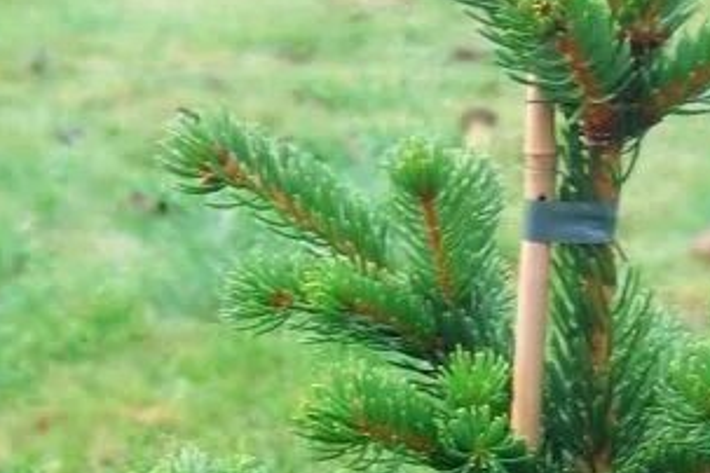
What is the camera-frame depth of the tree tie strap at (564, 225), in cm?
163.8
